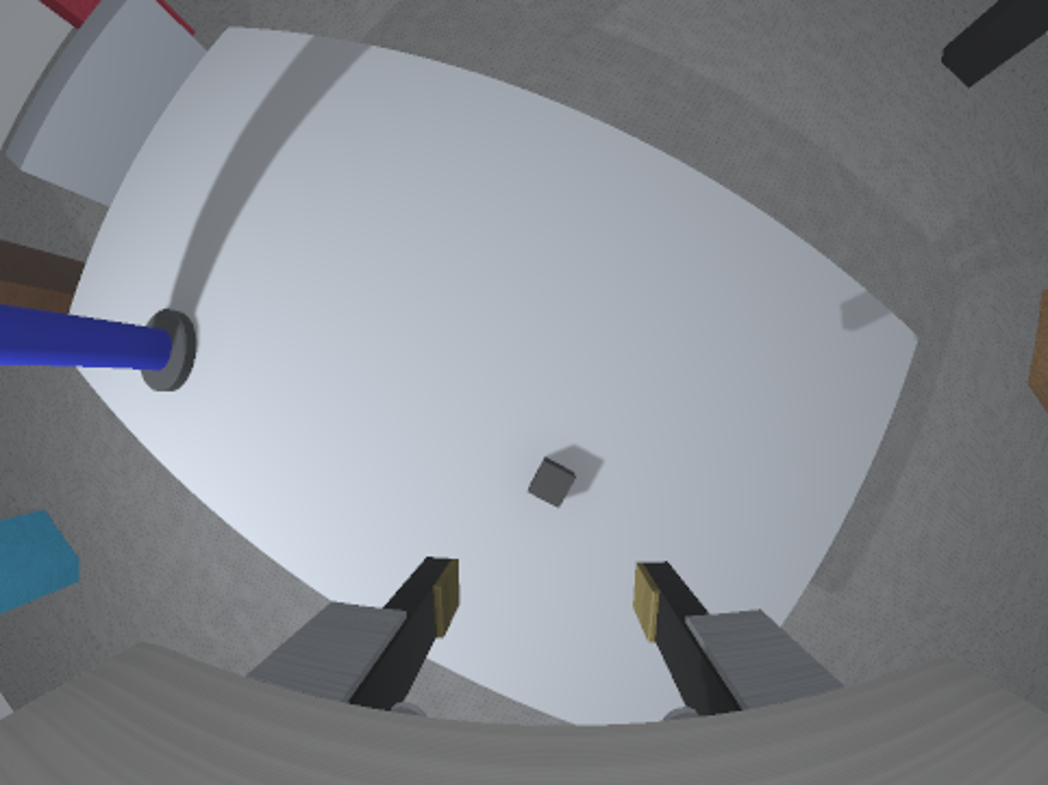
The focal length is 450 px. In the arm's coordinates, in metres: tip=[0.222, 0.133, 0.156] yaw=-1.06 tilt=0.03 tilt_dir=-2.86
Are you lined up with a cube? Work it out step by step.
Cube: at (551, 481)
Going straight down, the gripper lands at: (551, 473)
Error right in the image ≈ 0.000 m
Error up in the image ≈ -0.007 m
Image right, in the arm's axes = (cos(yaw), sin(yaw)) = (cos(-1.06), sin(-1.06)) = (0.489, -0.872)
Image up, in the arm's axes = (-sin(yaw), cos(yaw)) = (0.872, 0.489)
Move = error right * image right + error up * image up = 0.000 * (0.489, -0.872) + (-0.007) * (0.872, 0.489) = (-0.006, -0.003) m
Target = tip + move = (0.222, 0.133) + (-0.006, -0.003) = (0.216, 0.130) m
Distance to move = sqrt((-0.006)^2 + (-0.003)^2) = 0.007 m
Lined up (within 0.02 m)? 0.007 < 0.02, so yes
